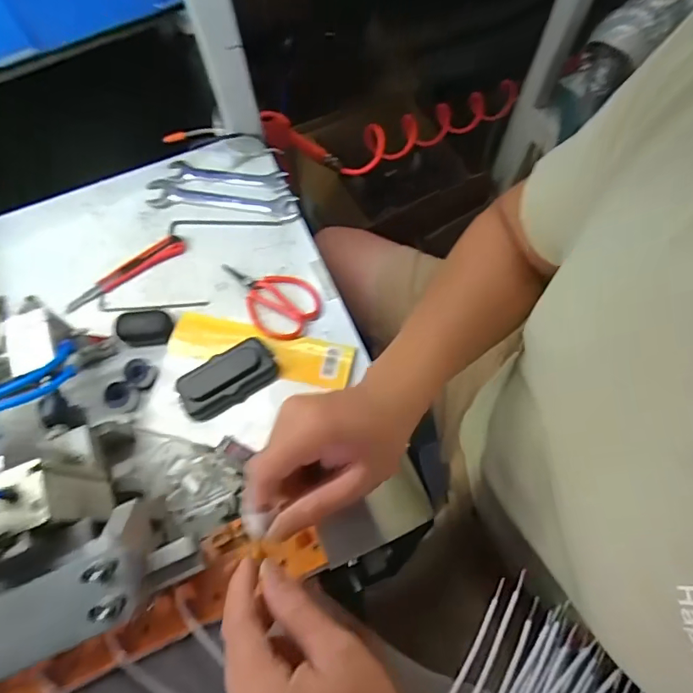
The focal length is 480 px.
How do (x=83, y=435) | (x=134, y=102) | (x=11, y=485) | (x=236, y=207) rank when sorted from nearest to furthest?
(x=11, y=485) < (x=83, y=435) < (x=236, y=207) < (x=134, y=102)

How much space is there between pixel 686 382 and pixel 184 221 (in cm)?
55.2

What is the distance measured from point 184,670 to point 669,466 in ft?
1.088

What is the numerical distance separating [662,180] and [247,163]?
1.667ft

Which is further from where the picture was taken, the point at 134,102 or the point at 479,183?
the point at 134,102

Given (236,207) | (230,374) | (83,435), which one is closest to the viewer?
(83,435)

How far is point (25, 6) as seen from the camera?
476 millimetres

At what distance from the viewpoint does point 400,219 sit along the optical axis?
1.017 m

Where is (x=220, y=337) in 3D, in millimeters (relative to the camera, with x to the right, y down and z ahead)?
(-144, -10, 545)

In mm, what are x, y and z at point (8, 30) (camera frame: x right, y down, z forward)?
(-347, -324, 488)

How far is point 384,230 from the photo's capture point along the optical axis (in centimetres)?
102.0

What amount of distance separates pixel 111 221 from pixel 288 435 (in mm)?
479

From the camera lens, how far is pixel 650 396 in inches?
9.73

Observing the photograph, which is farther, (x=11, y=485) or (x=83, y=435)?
(x=83, y=435)

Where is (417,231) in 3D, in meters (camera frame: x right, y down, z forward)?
(0.153, -0.248, 1.030)

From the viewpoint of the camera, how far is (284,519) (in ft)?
0.929

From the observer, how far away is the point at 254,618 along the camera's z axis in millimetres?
257

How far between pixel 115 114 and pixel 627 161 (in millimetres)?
1491

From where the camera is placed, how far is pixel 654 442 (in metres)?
0.247

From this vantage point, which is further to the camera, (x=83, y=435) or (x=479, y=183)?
(x=479, y=183)

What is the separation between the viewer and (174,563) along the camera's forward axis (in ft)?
1.025

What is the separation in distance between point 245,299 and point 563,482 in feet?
1.266

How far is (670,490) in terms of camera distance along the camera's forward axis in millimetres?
239
